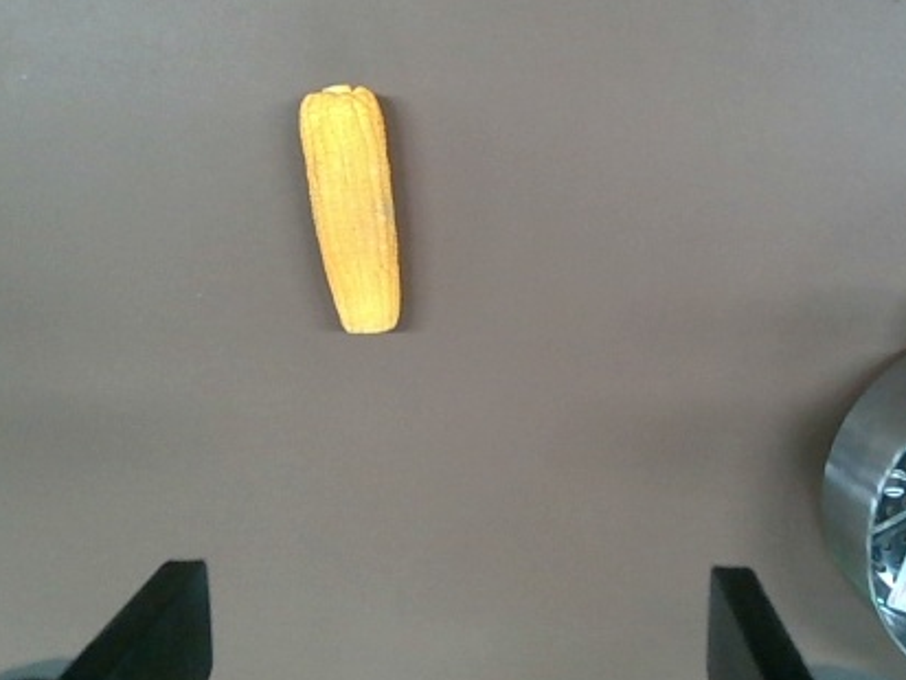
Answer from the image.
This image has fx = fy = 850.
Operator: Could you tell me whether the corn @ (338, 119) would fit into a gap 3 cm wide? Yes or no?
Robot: no
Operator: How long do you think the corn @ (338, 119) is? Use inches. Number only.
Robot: 6.1
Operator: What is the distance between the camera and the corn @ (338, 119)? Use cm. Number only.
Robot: 50.6
